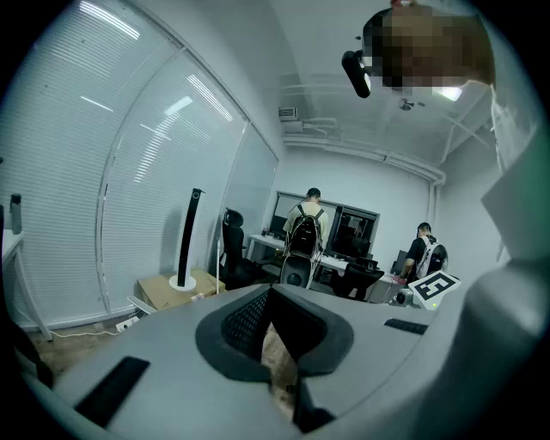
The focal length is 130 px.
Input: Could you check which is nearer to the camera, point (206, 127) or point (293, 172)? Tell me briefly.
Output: That's point (206, 127).
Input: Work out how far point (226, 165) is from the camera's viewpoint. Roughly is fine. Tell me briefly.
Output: Maybe 5 ft.
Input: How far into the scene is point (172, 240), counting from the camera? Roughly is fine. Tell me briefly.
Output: Maybe 3 ft.
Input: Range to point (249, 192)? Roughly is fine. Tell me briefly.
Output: Depth: 7 ft.
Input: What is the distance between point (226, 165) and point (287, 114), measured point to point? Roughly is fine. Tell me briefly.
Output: 5 ft or so.
